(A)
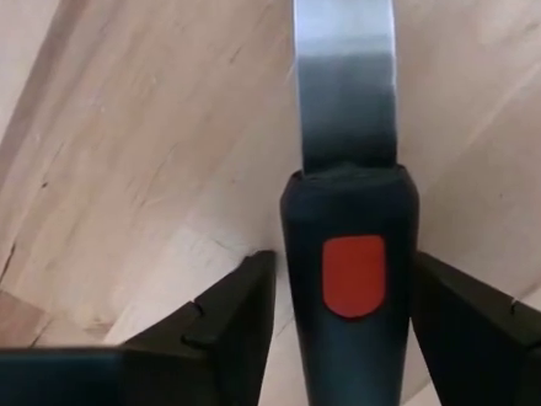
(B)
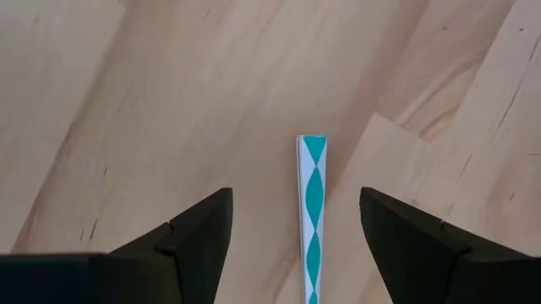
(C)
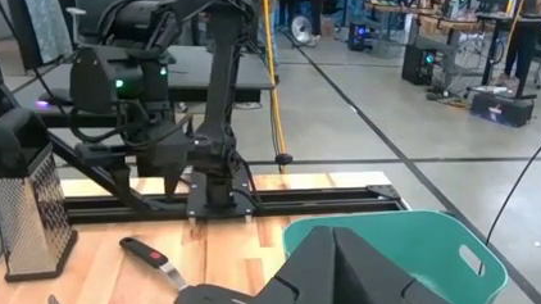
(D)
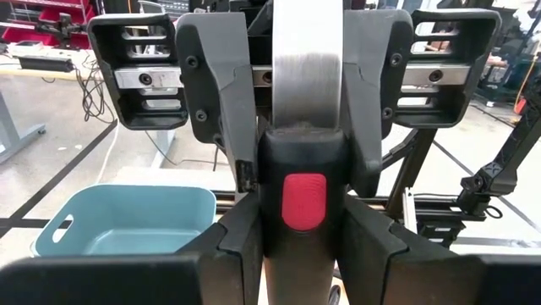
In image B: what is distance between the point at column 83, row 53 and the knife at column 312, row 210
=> 13.9 cm
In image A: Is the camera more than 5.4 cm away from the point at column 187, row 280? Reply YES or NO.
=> YES
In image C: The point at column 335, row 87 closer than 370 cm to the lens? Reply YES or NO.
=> NO
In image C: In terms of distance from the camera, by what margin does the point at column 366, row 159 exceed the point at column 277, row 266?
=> 247.7 cm
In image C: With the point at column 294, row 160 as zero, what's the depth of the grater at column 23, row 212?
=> -252.8 cm
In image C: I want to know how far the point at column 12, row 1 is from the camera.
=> 468.1 cm
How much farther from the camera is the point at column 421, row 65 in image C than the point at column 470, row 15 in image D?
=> 512.9 cm
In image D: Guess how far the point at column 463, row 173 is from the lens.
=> 278.9 cm
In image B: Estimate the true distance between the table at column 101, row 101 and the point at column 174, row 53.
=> 4.4 cm
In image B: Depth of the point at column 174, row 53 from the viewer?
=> 13.8 cm
